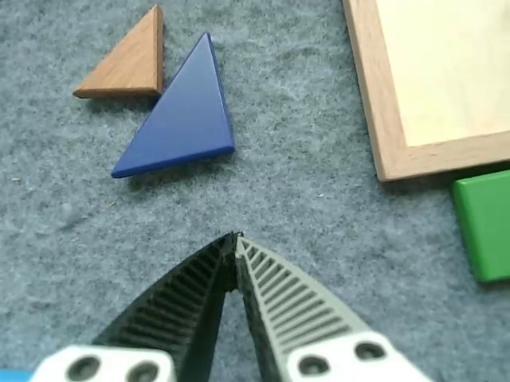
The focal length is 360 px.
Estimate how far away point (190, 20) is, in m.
0.146
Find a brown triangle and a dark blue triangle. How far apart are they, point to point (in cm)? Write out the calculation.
Brown triangle: pixel (127, 60), depth ≈ 13.8 cm
Dark blue triangle: pixel (183, 120), depth ≈ 13.3 cm
Gap in the image plane ≈ 3.2 cm
Depth gap = 13.8 - 13.3 = 0.5 cm
Total distance = √(gap in the image plane² + depth gap²) = √(3.2² + 0.5²) = 3.2 cm
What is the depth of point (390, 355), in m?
0.074
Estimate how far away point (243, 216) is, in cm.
13.8
